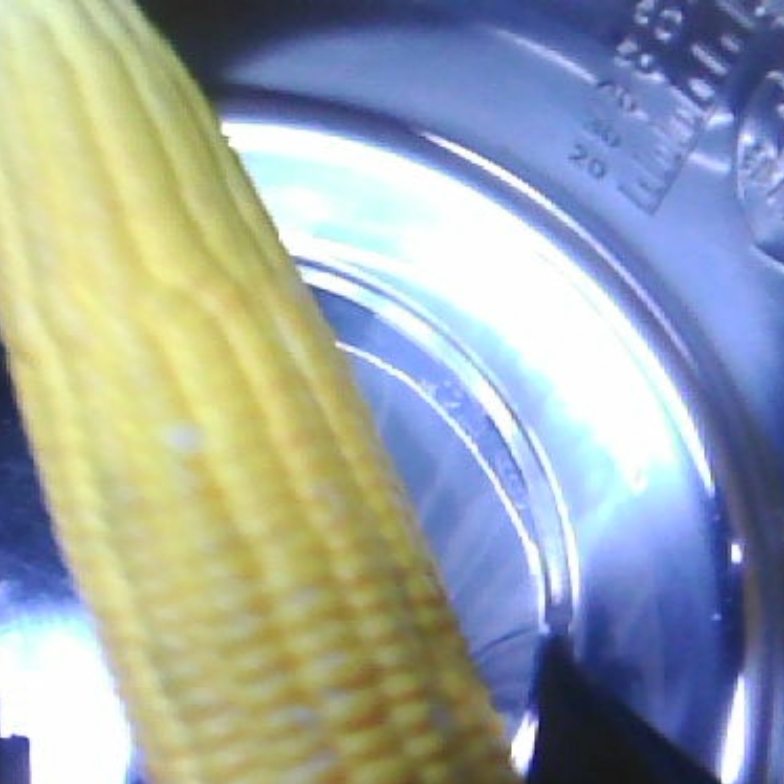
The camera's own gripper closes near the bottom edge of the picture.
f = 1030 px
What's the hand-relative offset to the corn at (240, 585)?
left 0.2 inches, up 1.0 inches, back 0.2 inches
